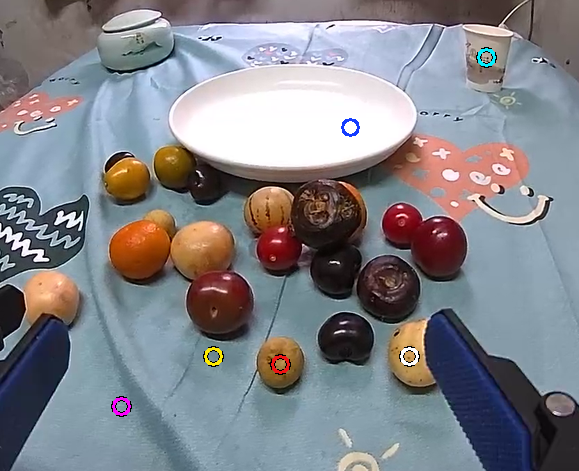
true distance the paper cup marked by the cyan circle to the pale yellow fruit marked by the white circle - 449 millimetres.
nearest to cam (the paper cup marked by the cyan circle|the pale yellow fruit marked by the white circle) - The pale yellow fruit.
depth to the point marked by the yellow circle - 248 millimetres.
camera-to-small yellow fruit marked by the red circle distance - 219 millimetres.
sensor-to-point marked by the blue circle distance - 448 millimetres.
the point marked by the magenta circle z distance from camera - 217 millimetres.
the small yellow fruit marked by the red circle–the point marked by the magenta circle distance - 94 millimetres.
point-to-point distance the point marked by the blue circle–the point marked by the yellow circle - 296 millimetres.
